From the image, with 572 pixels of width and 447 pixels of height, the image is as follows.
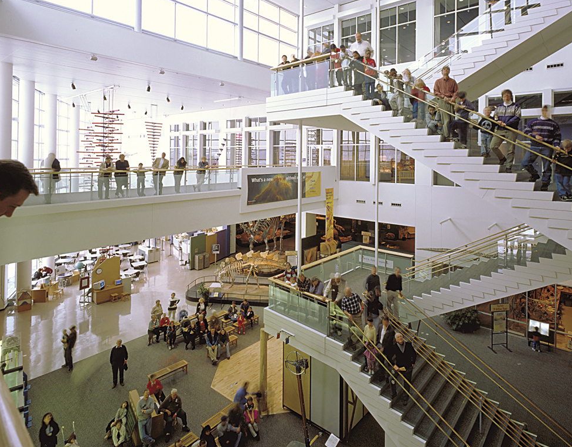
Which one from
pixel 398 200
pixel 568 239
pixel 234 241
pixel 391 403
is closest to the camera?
pixel 568 239

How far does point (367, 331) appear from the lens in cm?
763

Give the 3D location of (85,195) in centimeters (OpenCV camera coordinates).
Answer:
(-531, -82, 1088)

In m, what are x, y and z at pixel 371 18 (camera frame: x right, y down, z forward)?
(4.41, -10.54, 18.42)

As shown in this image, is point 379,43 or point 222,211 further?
point 379,43

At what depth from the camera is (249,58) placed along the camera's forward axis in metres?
18.3

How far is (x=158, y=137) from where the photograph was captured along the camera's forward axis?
30.8 m

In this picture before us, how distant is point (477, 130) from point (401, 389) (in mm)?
5139

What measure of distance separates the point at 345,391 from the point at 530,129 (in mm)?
6974

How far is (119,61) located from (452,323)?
1510 cm

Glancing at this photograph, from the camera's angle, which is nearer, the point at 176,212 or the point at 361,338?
the point at 361,338

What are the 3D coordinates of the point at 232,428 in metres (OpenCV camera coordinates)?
(-1.10, 4.43, 8.98)

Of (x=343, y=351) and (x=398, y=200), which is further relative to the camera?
(x=398, y=200)

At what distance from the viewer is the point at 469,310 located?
14085 millimetres

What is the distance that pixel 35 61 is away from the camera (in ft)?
44.1

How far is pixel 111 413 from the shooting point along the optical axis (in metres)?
10.3

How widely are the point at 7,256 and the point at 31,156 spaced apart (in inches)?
383

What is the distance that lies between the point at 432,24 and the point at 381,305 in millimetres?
14300

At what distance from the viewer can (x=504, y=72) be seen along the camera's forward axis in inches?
396

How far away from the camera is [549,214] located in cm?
621

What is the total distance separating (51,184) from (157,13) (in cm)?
835

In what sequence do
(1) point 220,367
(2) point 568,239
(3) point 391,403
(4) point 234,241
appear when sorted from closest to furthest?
(2) point 568,239 → (3) point 391,403 → (1) point 220,367 → (4) point 234,241

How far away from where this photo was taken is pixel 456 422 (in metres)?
7.29
